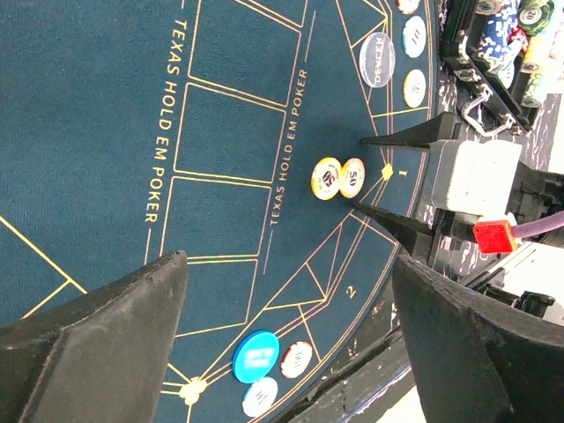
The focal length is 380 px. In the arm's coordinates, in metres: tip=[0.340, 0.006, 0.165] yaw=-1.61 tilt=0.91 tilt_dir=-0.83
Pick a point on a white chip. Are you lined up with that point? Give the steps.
White chip: pixel (296, 360)
Going straight down, the gripper lands at: (144, 195)
Gap right in the image ~ 0.138 m
Gap up in the image ~ -0.197 m
Image right, in the arm's axes = (cos(yaw), sin(yaw)) = (cos(-1.61), sin(-1.61)) = (-0.039, -0.999)
Image up, in the arm's axes = (-sin(yaw), cos(yaw)) = (0.999, -0.039)
Move = gap right * image right + gap up * image up = 0.138 * (-0.039, -0.999) + (-0.197) * (0.999, -0.039) = (-0.202, -0.130) m
Goal = tip + move = (0.340, 0.006) + (-0.202, -0.130) = (0.138, -0.124) m
Distance to move = sqrt((-0.202)**2 + (-0.130)**2) = 0.240 m
Lined up (within 0.02 m)? 0.240 >= 0.02, so no
